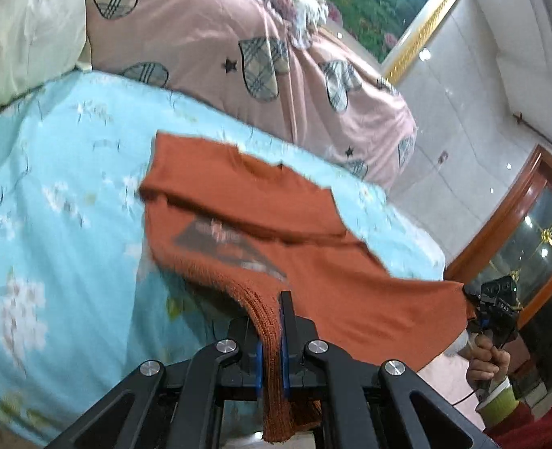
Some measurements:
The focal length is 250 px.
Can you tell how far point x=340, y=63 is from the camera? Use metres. 0.731 metres
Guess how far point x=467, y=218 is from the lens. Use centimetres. 178.4 centimetres
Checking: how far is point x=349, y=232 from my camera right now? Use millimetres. 551 millimetres
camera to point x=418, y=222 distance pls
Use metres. 1.805 metres
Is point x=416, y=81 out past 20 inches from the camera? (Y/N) Y
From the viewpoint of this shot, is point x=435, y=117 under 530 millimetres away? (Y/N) N
